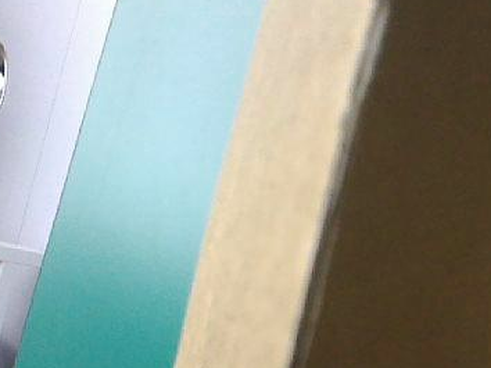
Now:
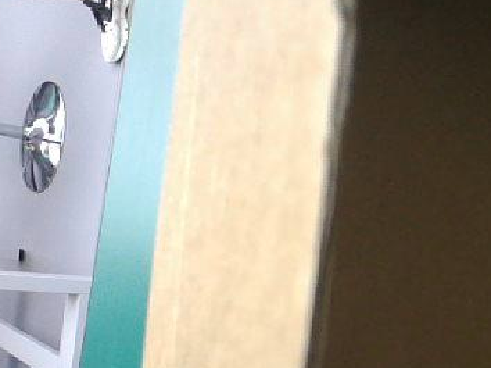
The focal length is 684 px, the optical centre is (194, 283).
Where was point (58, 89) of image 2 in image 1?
[2, 48]
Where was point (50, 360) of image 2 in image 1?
out of view
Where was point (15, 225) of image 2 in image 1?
out of view
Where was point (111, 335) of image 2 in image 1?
[65, 309]
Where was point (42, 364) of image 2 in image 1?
out of view
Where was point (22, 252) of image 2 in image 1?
out of view
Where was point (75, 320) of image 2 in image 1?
out of view
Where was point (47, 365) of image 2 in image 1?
out of view
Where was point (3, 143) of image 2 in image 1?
out of view
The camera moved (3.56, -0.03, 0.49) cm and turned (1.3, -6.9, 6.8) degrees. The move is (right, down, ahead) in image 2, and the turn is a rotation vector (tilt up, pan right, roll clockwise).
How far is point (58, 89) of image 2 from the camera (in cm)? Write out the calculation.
Same point in image 1: (2, 48)
Lens distortion: small
Without the rotation = (2, 48) rotated by (-1.3, 6.9, -6.8) degrees = (65, 90)
Parallax in x = 65 − 58 = 7 px, too small to triangulate
Depth ≈ 313.5 cm
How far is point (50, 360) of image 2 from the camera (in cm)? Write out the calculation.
Same point in image 1: out of view, so can't triangulate
Depth ≈ 277.9 cm
